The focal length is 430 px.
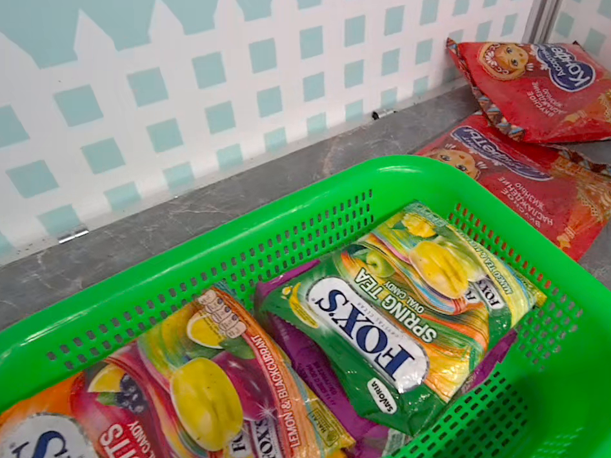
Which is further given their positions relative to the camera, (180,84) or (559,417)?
(180,84)

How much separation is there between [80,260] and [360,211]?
0.264m

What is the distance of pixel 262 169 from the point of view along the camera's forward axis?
51.9 cm

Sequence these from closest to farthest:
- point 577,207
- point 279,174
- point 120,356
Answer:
point 120,356 < point 577,207 < point 279,174

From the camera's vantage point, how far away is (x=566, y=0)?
66.3 centimetres

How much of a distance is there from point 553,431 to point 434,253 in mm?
150

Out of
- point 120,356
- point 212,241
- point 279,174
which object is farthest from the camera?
point 279,174

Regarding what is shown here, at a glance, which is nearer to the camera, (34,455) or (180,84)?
(34,455)

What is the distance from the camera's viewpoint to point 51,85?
0.431m

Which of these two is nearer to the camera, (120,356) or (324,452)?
(324,452)

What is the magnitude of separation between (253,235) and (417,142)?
30.5 centimetres

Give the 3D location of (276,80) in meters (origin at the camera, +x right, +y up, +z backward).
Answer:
(-0.026, 0.157, -0.534)

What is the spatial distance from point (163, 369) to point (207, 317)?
0.041 metres

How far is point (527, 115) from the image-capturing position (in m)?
0.512

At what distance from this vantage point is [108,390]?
25.8 centimetres

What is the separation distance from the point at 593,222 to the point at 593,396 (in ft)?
0.687

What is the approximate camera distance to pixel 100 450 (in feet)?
0.775

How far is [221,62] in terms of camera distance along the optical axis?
492 mm

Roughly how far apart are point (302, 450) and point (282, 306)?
9.1cm

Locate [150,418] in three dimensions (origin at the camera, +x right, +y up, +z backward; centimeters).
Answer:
(-8.0, -9.6, -24.2)

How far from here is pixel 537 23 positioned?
2.290ft

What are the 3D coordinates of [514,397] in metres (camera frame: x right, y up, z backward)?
(0.167, -0.125, -0.310)

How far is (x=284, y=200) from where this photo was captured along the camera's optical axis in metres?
0.337
